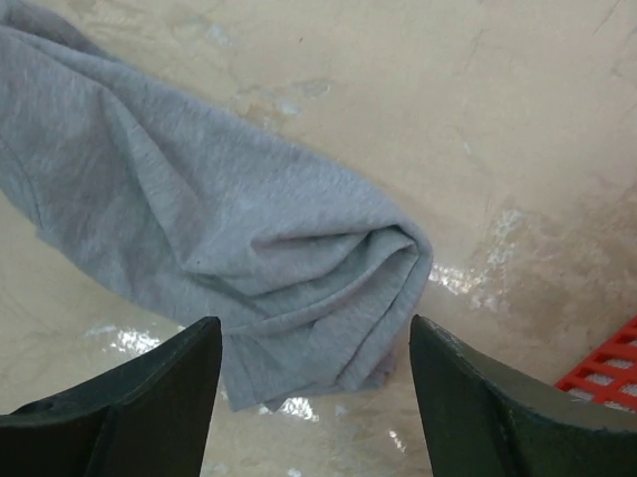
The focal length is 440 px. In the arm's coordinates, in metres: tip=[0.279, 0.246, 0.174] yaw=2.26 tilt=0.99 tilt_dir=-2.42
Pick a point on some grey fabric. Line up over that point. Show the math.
Grey fabric: pixel (196, 214)
Where the gripper would land: (325, 326)
Gap right in the picture ≈ -0.072 m
Gap up in the picture ≈ 0.062 m
Picture right, in the arm's axes = (cos(yaw), sin(yaw)) = (cos(2.26), sin(2.26)) = (-0.636, 0.772)
Picture up, in the arm's axes = (-sin(yaw), cos(yaw)) = (-0.772, -0.636)
Move = gap right * picture right + gap up * picture up = -0.072 * (-0.636, 0.772) + 0.062 * (-0.772, -0.636) = (-0.002, -0.095) m
Goal = tip + move = (0.279, 0.246) + (-0.002, -0.095) = (0.277, 0.151) m
Distance to move = sqrt((-0.002)^2 + (-0.095)^2) = 0.095 m
Lined up before the move (within 0.02 m)? 0.095 >= 0.02, so no
